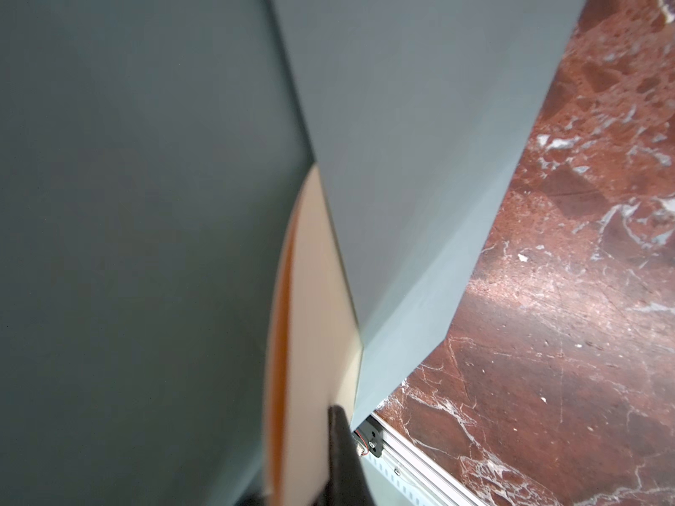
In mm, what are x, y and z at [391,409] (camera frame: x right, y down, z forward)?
(73, 199, 391)

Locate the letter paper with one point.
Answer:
(315, 305)

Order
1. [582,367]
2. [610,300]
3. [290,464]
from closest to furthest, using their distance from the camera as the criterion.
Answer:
1. [290,464]
2. [610,300]
3. [582,367]

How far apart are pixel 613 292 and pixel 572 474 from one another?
162 mm

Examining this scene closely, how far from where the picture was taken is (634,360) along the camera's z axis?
18.5 cm

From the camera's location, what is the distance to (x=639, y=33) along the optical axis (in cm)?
13.7

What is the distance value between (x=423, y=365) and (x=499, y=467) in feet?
0.372

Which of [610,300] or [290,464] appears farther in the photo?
[610,300]

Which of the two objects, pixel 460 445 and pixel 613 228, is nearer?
pixel 613 228

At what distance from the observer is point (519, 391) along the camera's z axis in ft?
0.811

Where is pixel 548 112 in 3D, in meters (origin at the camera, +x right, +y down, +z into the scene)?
(0.120, -0.075, 0.168)

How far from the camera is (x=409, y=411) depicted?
14.33 inches

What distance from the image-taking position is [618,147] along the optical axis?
0.155 meters

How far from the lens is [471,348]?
265mm

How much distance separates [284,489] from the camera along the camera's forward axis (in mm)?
61

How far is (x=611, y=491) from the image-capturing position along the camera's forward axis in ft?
0.738

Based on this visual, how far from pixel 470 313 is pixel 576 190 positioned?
0.117 meters

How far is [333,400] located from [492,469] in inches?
12.51
